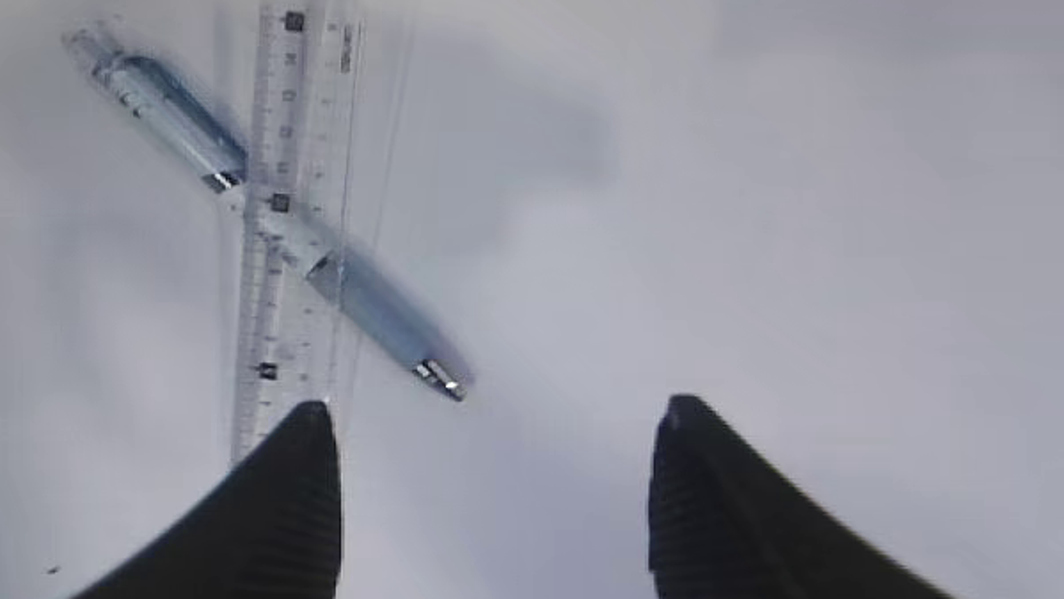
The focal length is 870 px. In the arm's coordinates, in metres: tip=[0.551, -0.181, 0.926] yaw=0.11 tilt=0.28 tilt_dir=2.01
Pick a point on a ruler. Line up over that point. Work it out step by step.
Ruler: pixel (286, 114)
Going straight down, the gripper lands at: (522, 254)
Error right in the picture: about -0.067 m
Error up in the picture: about 0.039 m
Picture right, in the arm's axes = (cos(yaw), sin(yaw)) = (cos(0.11), sin(0.11)) = (0.994, 0.110)
Picture up, in the arm's axes = (-sin(yaw), cos(yaw)) = (-0.110, 0.994)
Move = error right * picture right + error up * picture up = -0.067 * (0.994, 0.110) + 0.039 * (-0.110, 0.994) = (-0.071, 0.031) m
Goal = tip + move = (0.551, -0.181) + (-0.071, 0.031) = (0.480, -0.150) m
Length of the move = sqrt((-0.071)^2 + 0.031^2) = 0.077 m
Lined up before the move (within 0.02 m)? 0.077 >= 0.02, so no
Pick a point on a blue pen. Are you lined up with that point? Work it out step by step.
Blue pen: pixel (381, 317)
Going straight down, the gripper lands at: (522, 254)
Error right in the picture: about -0.039 m
Error up in the picture: about -0.017 m
Picture right, in the arm's axes = (cos(yaw), sin(yaw)) = (cos(0.11), sin(0.11)) = (0.994, 0.110)
Picture up, in the arm's axes = (-sin(yaw), cos(yaw)) = (-0.110, 0.994)
Move = error right * picture right + error up * picture up = -0.039 * (0.994, 0.110) + (-0.017) * (-0.110, 0.994) = (-0.037, -0.021) m
Goal = tip + move = (0.551, -0.181) + (-0.037, -0.021) = (0.514, -0.202) m
Length of the move = sqrt((-0.037)^2 + (-0.021)^2) = 0.043 m
Lined up (within 0.02 m)? 0.043 >= 0.02, so no
